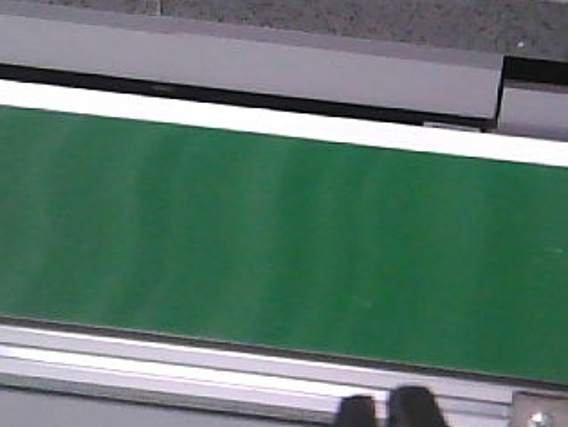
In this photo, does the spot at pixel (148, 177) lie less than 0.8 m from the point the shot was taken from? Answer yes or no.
Yes.
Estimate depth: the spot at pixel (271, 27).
0.558 m.
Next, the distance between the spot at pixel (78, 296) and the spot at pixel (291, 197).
0.097 m.
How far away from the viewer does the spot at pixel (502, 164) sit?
0.386 m.
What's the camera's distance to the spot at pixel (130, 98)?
0.603 m.
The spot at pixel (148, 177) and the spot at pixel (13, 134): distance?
0.072 m.
